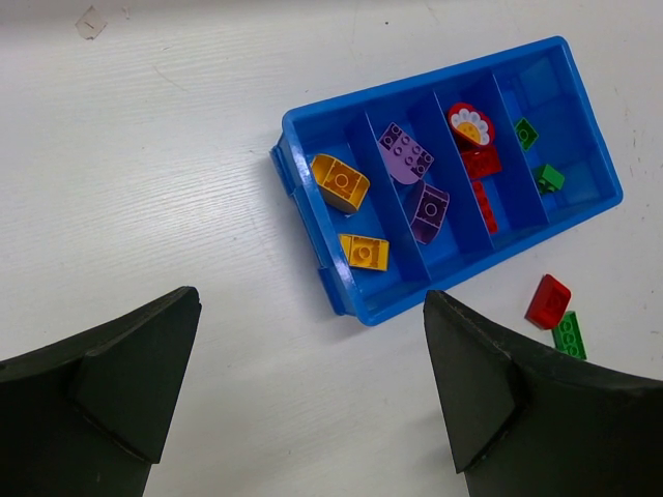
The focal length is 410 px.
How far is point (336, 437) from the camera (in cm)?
42.1
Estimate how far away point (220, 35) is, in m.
0.42
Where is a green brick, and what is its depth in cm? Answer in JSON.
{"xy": [567, 337], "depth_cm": 50.7}
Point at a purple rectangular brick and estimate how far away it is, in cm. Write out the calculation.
Pixel: (406, 157)
Opposite edges: (380, 138), (423, 176)
Span in pixels = sqrt((423 - 380)**2 + (176 - 138)**2) = 57 px
Physical span ~ 6.2 cm
Distance from the camera = focal length * physical span / span in pixels = 410 * 6.2 / 57 = 44.6 cm
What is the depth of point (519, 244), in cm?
40.4
